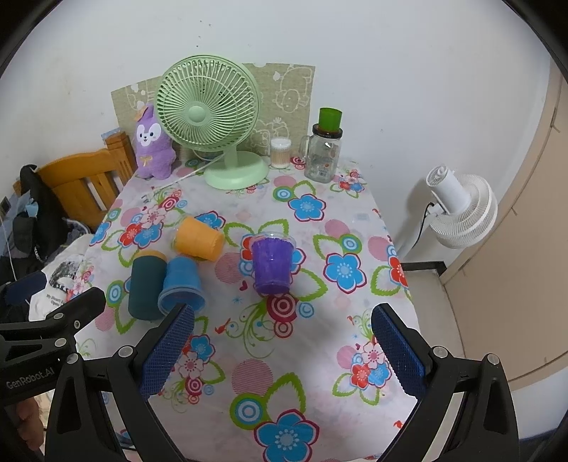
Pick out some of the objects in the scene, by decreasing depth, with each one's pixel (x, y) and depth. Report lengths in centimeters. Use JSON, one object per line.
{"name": "cotton swab container", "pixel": [280, 148], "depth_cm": 53.3}
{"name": "purple plush toy", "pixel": [155, 155], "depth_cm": 49.2}
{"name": "glass jar", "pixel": [320, 151], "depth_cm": 48.0}
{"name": "cotton swab container", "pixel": [193, 237], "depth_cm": 34.5}
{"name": "purple cup", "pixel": [272, 252], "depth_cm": 32.4}
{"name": "green desk fan", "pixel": [205, 103], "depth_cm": 31.0}
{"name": "blue cup", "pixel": [182, 283], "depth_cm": 27.8}

